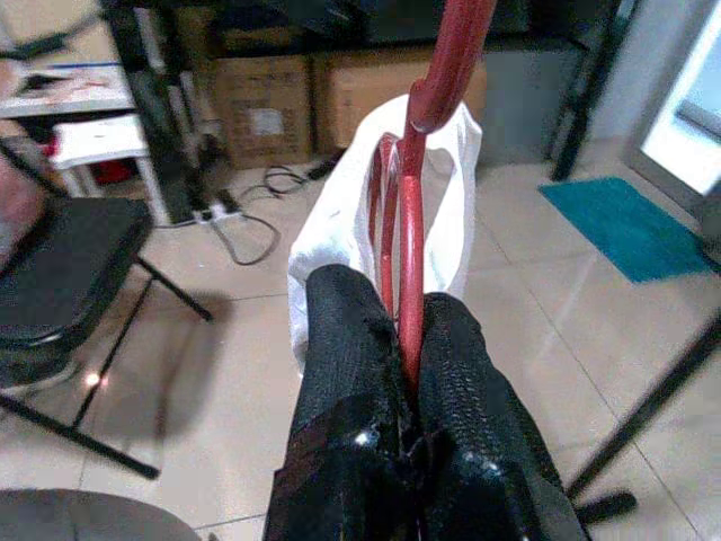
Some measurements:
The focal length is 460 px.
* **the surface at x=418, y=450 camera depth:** 6.1cm.
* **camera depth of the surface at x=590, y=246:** 126.5cm.
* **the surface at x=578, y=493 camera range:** 65.7cm.
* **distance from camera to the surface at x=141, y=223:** 86.9cm.
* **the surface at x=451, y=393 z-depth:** 6.2cm.
